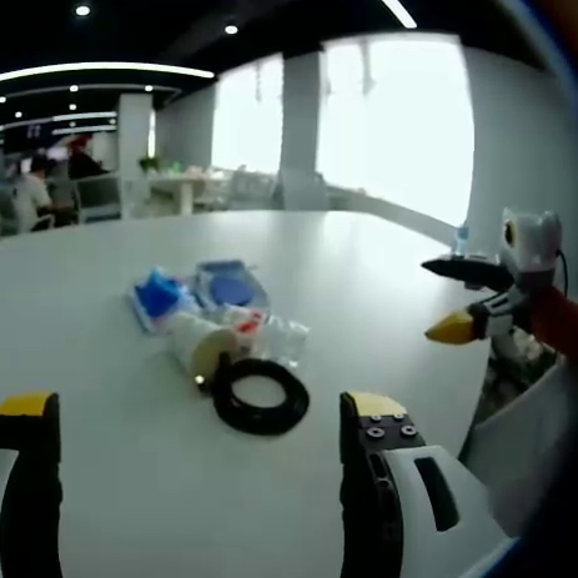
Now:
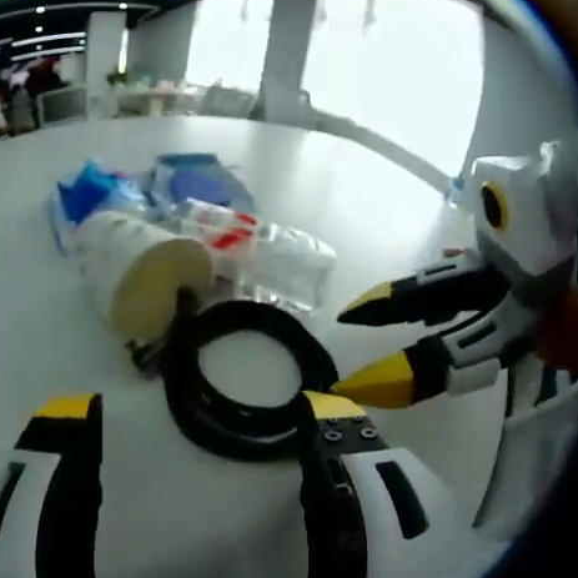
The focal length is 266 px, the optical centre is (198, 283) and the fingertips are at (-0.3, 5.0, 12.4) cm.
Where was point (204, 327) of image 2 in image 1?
[234, 371]
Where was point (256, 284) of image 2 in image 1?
[262, 350]
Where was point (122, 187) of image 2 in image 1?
[182, 293]
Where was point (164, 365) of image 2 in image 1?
[213, 390]
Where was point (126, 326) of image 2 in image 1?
[197, 371]
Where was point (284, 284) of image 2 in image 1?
[278, 349]
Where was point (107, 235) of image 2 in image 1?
[185, 327]
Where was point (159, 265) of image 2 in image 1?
[211, 341]
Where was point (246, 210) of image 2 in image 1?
[260, 306]
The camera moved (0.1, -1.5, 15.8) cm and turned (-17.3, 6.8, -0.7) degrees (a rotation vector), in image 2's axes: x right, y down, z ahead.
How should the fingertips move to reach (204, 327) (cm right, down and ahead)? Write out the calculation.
Same point in image 1: (234, 371)
Lens distortion: too large to triangulate
Estimated depth ~ 16.6 cm
Right of the camera = (x - centre x) * depth / focal length = (204 - 198) * 16.6 / 266 = 0.4 cm
Down from the camera = (y - centre y) * depth / focal length = (327 - 283) * 16.6 / 266 = 2.7 cm
From the fingertips = (right, down, depth) - fingertips = (0.4, 2.7, 16.6) - (-0.3, 5.0, 12.4) = (0.7, -2.3, 4.2) cm
Between the fingers? no
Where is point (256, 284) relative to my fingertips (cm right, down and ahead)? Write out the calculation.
Same point in image 1: (262, 350)
Lens distortion: too large to triangulate
Estimated depth ~ 17.8 cm
Right of the camera = (x - centre x) * depth / focal length = (256 - 198) * 17.8 / 266 = 3.9 cm
Down from the camera = (y - centre y) * depth / focal length = (284 - 283) * 17.8 / 266 = 0.1 cm
From the fingertips = (right, down, depth) - fingertips = (3.9, 0.1, 17.8) - (-0.3, 5.0, 12.4) = (4.2, -4.9, 5.4) cm
Between the fingers? no
